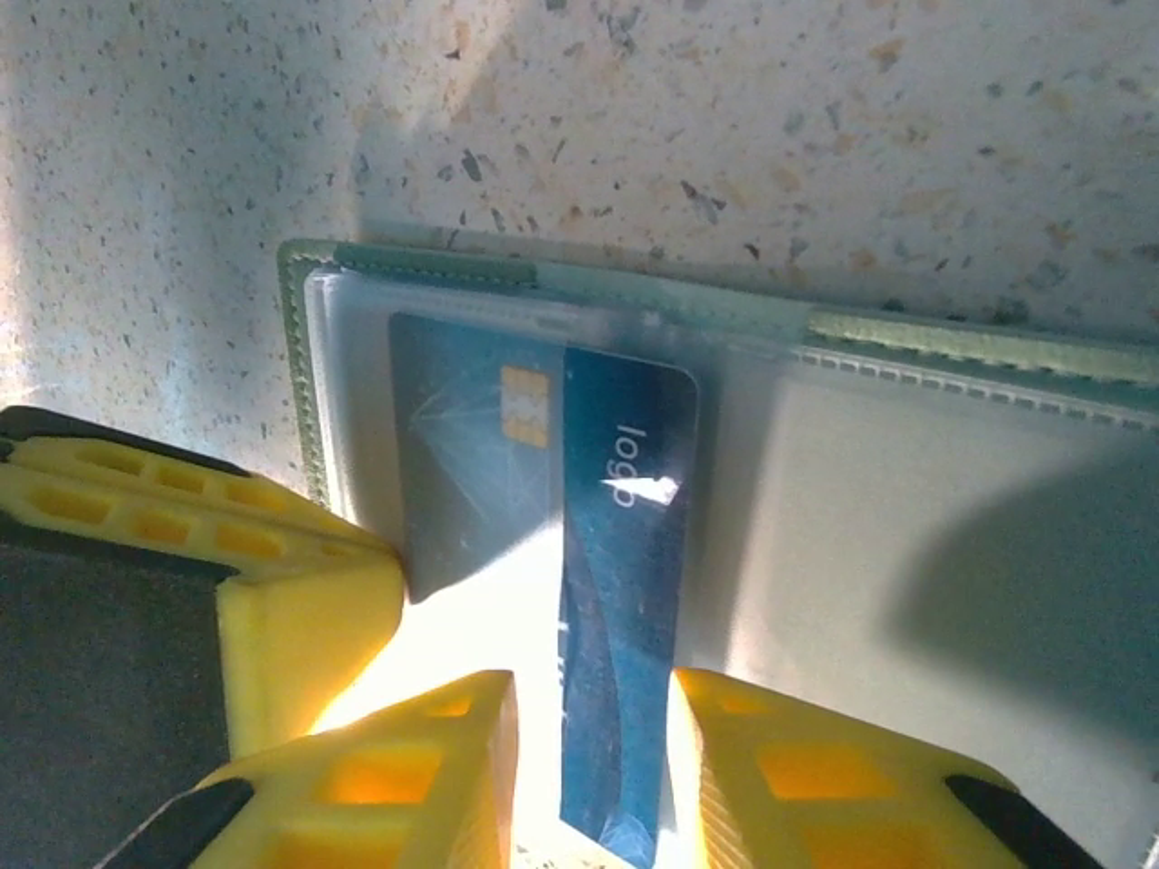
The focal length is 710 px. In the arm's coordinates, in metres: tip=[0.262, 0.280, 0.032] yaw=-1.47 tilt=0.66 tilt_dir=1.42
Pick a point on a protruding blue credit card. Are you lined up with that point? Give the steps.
Protruding blue credit card: pixel (625, 545)
Where the gripper would land, going straight down: (645, 658)
Gap right in the image ≈ -0.003 m
Gap up in the image ≈ 0.017 m
Image right, in the arm's axes = (cos(yaw), sin(yaw)) = (cos(-1.47), sin(-1.47)) = (0.101, -0.995)
Image up, in the arm's axes = (-sin(yaw), cos(yaw)) = (0.995, 0.101)
Move = gap right × image right + gap up × image up = -0.003 × (0.101, -0.995) + 0.017 × (0.995, 0.101) = (0.017, 0.005) m
Goal = tip + move = (0.262, 0.280) + (0.017, 0.005) = (0.279, 0.285) m
Distance to move = √(0.017² + 0.005²) = 0.018 m
Lined up (within 0.02 m)? 0.018 < 0.02, so yes
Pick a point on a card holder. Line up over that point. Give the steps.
Card holder: pixel (906, 509)
Where the gripper would land, going straight down: (645, 658)
Gap right in the image ≈ 0.032 m
Gap up in the image ≈ 0.031 m
Image right, in the arm's axes = (cos(yaw), sin(yaw)) = (cos(-1.47), sin(-1.47)) = (0.101, -0.995)
Image up, in the arm's axes = (-sin(yaw), cos(yaw)) = (0.995, 0.101)
Move = gap right × image right + gap up × image up = 0.032 × (0.101, -0.995) + 0.031 × (0.995, 0.101) = (0.034, -0.029) m
Goal = tip + move = (0.262, 0.280) + (0.034, -0.029) = (0.296, 0.251) m
Distance to move = √(0.034² + (-0.029)²) = 0.045 m
Lined up before moving (within 0.02 m)? 0.045 ≥ 0.02, so no
